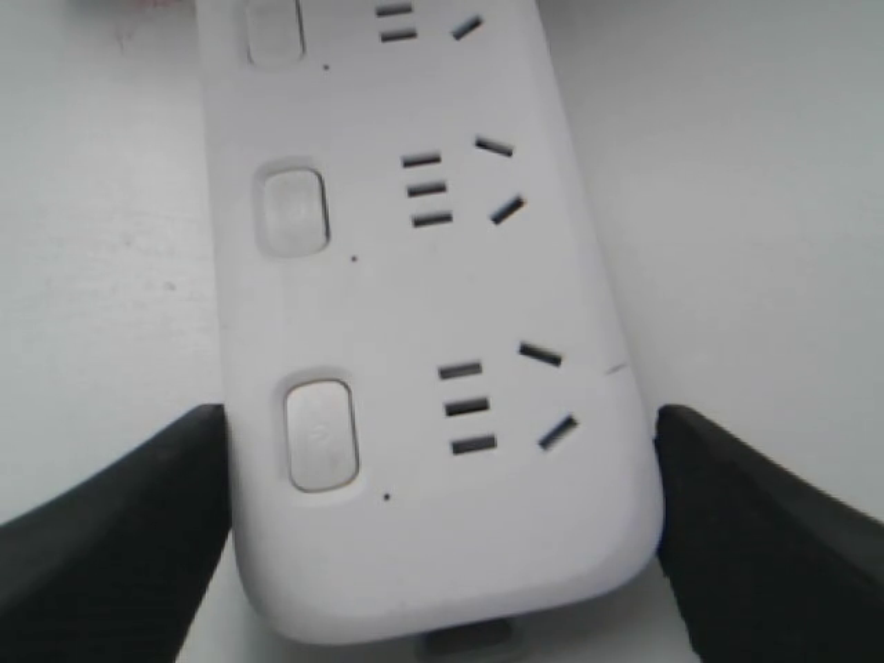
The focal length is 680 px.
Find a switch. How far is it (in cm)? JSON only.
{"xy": [321, 431], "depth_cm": 10.8}
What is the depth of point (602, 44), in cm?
16.8
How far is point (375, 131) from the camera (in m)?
0.13
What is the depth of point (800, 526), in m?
0.08
